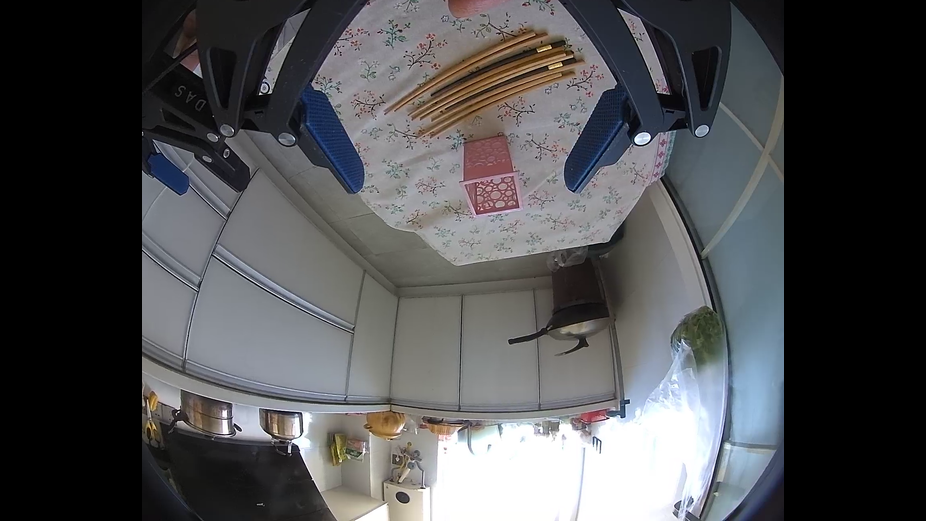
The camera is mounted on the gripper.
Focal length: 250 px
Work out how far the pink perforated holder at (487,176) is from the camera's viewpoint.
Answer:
Roughly 30.6 centimeters from the viewpoint.
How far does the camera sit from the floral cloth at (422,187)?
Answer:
Close to 45.5 centimeters.
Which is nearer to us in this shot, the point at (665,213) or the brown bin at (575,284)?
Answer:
Looks like the point at (665,213).
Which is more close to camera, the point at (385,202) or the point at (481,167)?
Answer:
the point at (481,167)
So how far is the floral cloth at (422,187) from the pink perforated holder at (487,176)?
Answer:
They're about 18.8 centimeters apart.
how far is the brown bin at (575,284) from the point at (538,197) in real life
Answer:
Close to 67.4 centimeters.
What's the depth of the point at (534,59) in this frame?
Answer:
The point at (534,59) sits about 23.1 centimeters away.
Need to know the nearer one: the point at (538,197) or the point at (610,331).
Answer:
I'd say the point at (538,197).
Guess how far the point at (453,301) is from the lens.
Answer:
140.3 centimeters.
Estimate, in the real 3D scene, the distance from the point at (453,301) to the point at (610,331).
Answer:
About 88.6 centimeters.
